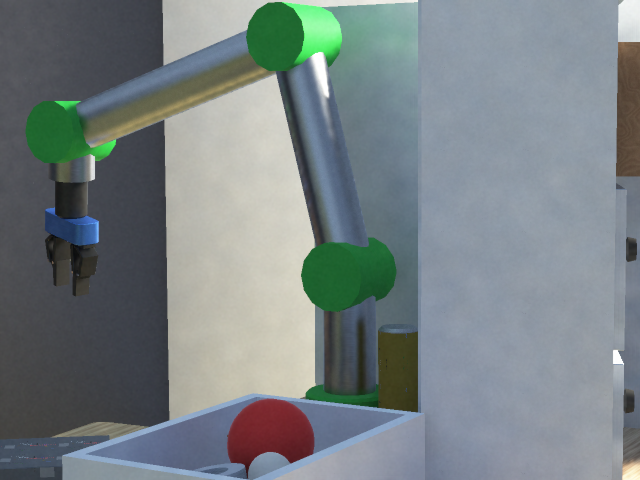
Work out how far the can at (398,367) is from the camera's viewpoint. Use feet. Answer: roughly 5.8 ft
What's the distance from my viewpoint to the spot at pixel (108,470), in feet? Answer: roughly 3.8 ft
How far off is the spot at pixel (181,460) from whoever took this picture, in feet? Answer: roughly 4.3 ft
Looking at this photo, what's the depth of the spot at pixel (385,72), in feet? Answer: roughly 6.4 ft
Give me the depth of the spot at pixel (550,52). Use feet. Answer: roughly 4.3 ft
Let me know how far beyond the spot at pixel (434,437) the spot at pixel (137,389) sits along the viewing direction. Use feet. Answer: roughly 12.4 ft
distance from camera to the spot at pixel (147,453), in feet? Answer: roughly 4.1 ft
